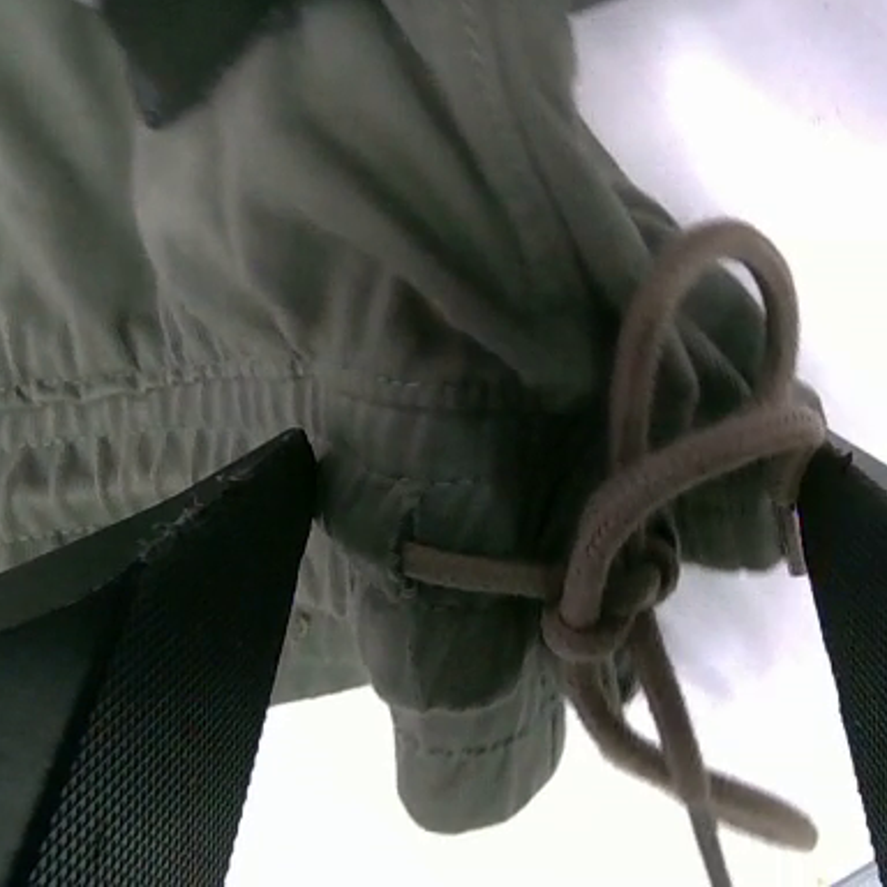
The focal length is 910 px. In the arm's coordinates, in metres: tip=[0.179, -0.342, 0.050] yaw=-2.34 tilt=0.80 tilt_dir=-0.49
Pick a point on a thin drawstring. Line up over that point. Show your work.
Thin drawstring: at (604, 597)
Where the gripper would land: (531, 456)
Offset right in the picture ≈ 0.017 m
Offset up in the picture ≈ -0.012 m
Picture right, in the arm's axes = (cos(yaw), sin(yaw)) = (cos(-2.34), sin(-2.34)) = (-0.696, -0.718)
Picture up, in the arm's axes = (-sin(yaw), cos(yaw)) = (0.718, -0.696)
Move = offset right × picture right + offset up × picture up = 0.017 × (-0.696, -0.718) + (-0.012) × (0.718, -0.696) = (-0.020, -0.004) m
New position = tip + move = (0.179, -0.342) + (-0.020, -0.004) = (0.159, -0.346) m
Length of the move = √((-0.020)² + (-0.004)²) = 0.02040 m
Lined up before moving (within 0.02 m)? 0.02040 ≥ 0.02, so no
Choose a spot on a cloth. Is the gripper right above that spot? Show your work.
Cloth: at (382, 250)
Where the gripper would land: (531, 456)
Offset right in the picture ≈ -0.011 m
Offset up in the picture ≈ 0.034 m
Picture right, in the arm's axes = (cos(yaw), sin(yaw)) = (cos(-2.34), sin(-2.34)) = (-0.696, -0.718)
Picture up, in the arm's axes = (-sin(yaw), cos(yaw)) = (0.718, -0.696)
Move = offset right × picture right + offset up × picture up = -0.011 × (-0.696, -0.718) + 0.034 × (0.718, -0.696) = (0.032, -0.016) m
New position = tip + move = (0.179, -0.342) + (0.032, -0.016) = (0.211, -0.358) m
Length of the move = √(0.032² + (-0.016)²) = 0.036 m
Lined up (within 0.02 m)? 0.036 ≥ 0.02, so no
